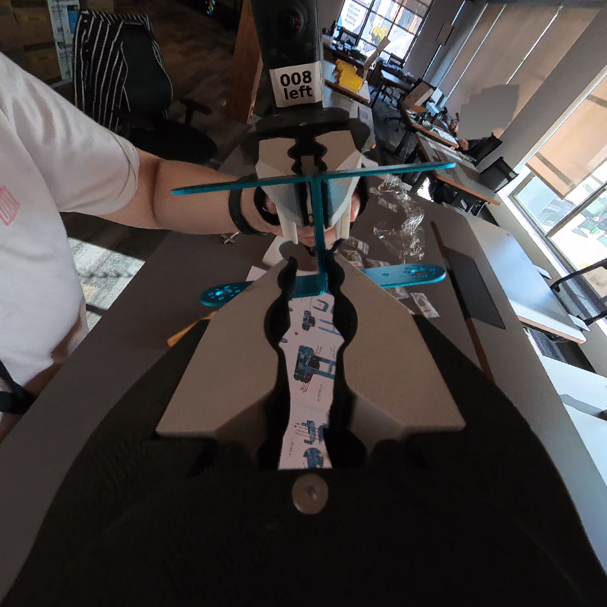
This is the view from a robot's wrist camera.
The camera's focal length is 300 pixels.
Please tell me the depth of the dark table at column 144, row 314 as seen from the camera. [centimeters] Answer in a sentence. The camera sees the dark table at column 144, row 314 at a depth of 37.7 cm.
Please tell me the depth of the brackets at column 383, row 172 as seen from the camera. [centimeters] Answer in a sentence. The camera sees the brackets at column 383, row 172 at a depth of 12.5 cm.
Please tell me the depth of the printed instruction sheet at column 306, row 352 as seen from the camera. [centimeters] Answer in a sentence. The camera sees the printed instruction sheet at column 306, row 352 at a depth of 41.8 cm.
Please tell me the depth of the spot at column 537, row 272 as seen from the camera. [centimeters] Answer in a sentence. The camera sees the spot at column 537, row 272 at a depth of 226.8 cm.
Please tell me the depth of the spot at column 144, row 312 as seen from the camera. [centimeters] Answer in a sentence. The camera sees the spot at column 144, row 312 at a depth of 38.0 cm.
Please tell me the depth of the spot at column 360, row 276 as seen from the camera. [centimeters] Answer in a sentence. The camera sees the spot at column 360, row 276 at a depth of 11.5 cm.
